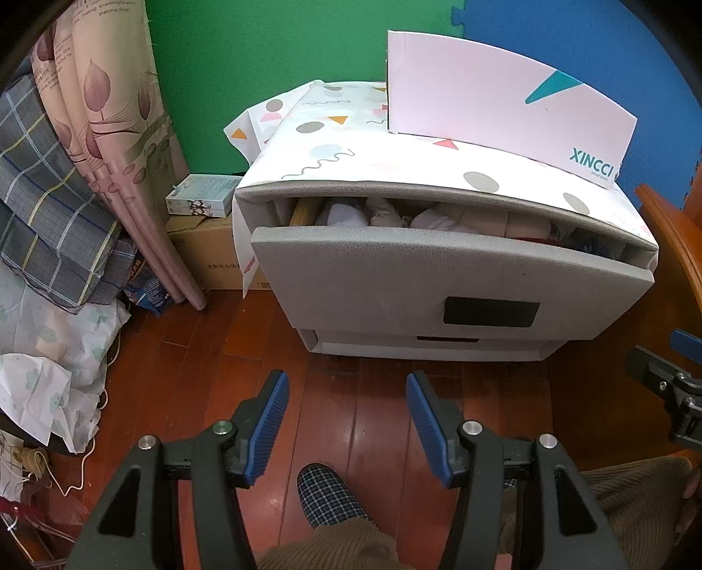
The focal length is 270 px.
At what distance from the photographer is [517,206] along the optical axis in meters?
0.177

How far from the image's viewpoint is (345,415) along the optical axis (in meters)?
0.525

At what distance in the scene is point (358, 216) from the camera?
247 millimetres

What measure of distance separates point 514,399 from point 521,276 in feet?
1.506

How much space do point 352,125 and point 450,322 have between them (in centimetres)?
23.6

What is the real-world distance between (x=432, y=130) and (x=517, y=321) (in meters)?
0.215

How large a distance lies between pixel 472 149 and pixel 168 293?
82.2 cm

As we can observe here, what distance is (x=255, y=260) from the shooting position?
0.345m

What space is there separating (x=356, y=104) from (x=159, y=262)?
0.558 metres

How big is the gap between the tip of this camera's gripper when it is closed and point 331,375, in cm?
46.1

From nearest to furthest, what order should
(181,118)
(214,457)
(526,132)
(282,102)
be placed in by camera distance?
(214,457), (526,132), (282,102), (181,118)

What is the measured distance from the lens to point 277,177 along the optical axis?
0.198m

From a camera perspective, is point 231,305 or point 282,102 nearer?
point 282,102

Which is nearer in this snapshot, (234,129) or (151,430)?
(234,129)

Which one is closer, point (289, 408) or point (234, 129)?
point (234, 129)

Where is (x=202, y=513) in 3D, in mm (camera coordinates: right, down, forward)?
(-33, 49, 41)

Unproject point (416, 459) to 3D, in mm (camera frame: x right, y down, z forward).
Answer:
(139, 316, 463)

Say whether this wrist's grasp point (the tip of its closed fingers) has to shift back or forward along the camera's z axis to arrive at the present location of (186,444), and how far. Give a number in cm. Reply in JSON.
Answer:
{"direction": "back", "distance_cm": 6.3}

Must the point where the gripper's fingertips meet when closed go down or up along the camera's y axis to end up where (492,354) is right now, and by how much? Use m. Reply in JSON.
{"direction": "down", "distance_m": 0.065}

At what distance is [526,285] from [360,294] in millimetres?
154

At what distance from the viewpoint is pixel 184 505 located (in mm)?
406

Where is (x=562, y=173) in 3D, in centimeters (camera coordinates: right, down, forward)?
(23.6, -14.1, 19.9)

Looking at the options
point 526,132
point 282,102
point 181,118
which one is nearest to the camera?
point 526,132

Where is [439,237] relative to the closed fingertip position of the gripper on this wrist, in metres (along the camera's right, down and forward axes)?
(0.068, -0.082, 0.055)

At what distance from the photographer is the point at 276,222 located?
25.8cm

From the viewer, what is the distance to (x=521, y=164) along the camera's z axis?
20.3 cm

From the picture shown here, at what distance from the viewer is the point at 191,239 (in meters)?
0.540
